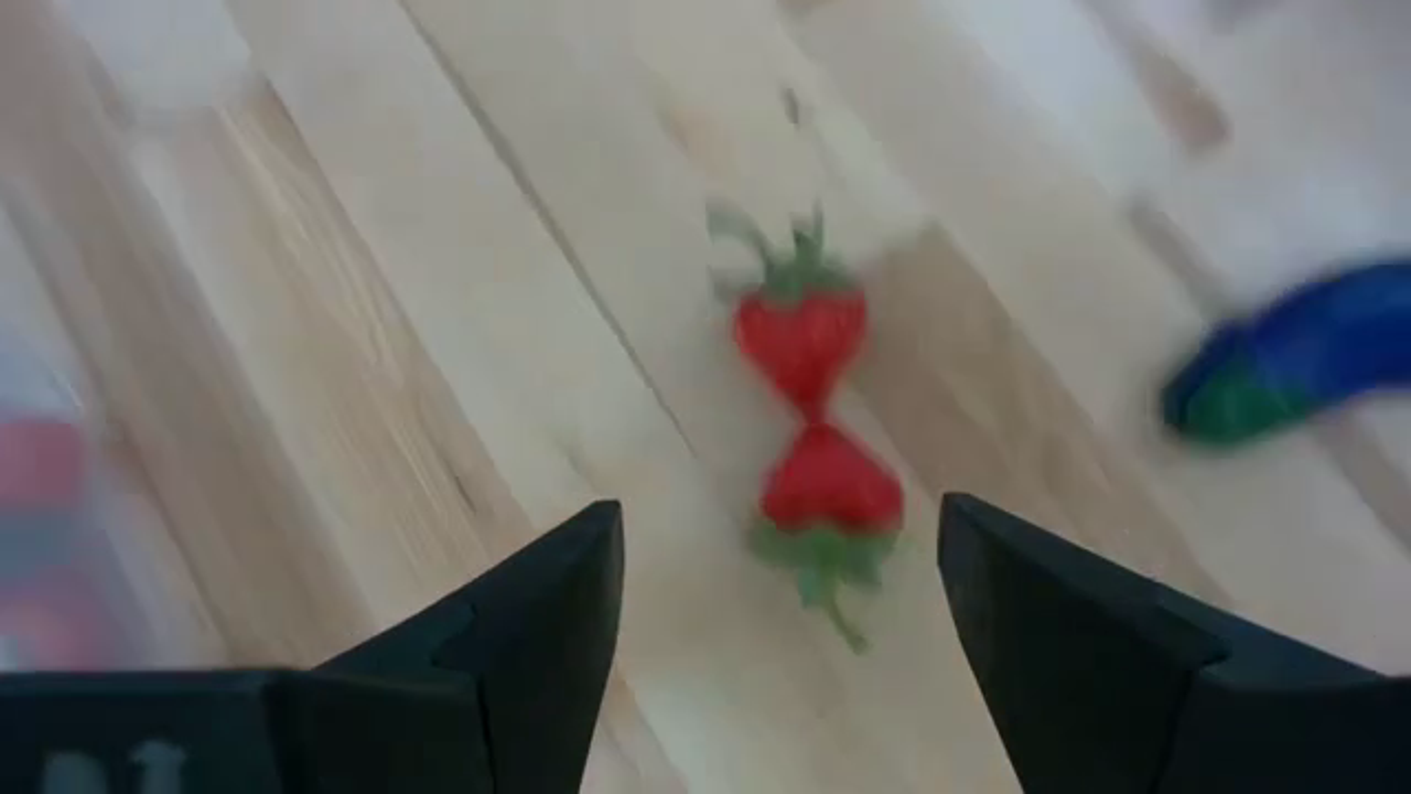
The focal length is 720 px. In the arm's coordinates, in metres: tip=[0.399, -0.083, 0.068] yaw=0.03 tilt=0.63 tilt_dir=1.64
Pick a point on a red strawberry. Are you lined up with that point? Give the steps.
Red strawberry: pixel (830, 486)
Going straight down, the gripper lands at: (766, 553)
Error right in the image: about 0.013 m
Error up in the image: about 0.014 m
Image right, in the arm's axes = (cos(yaw), sin(yaw)) = (cos(0.03), sin(0.03)) = (1.000, 0.030)
Image up, in the arm's axes = (-sin(yaw), cos(yaw)) = (-0.030, 1.000)
Move = error right * image right + error up * image up = 0.013 * (1.000, 0.030) + 0.014 * (-0.030, 1.000) = (0.013, 0.014) m
Target = tip + move = (0.399, -0.083) + (0.013, 0.014) = (0.412, -0.069) m
Distance to move = sqrt(0.013^2 + 0.014^2) = 0.019 m
Lined up (within 0.02 m)? 0.019 < 0.02, so yes
